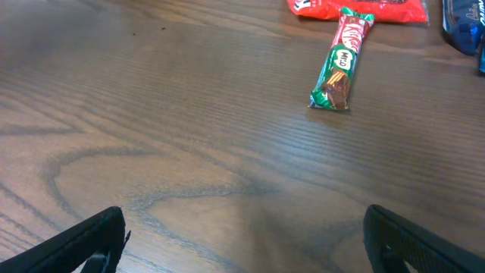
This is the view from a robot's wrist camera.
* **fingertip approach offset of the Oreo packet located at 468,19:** 19.4cm.
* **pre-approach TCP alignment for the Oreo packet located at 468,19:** 22.2cm to the right, 7.5cm up.
